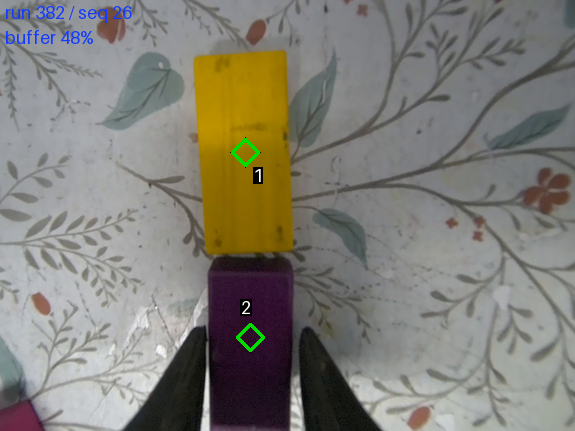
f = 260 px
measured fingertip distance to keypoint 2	1 cm
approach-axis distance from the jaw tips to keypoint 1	2 cm
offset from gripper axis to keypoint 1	Left 0 cm; up 6 cm
